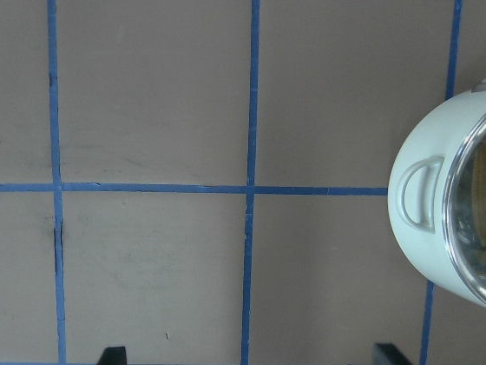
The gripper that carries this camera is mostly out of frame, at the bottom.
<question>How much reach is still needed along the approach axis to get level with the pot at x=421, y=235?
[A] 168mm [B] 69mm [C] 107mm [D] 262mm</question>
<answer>[D]</answer>
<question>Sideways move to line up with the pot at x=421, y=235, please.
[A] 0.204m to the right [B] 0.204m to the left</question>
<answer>[A]</answer>
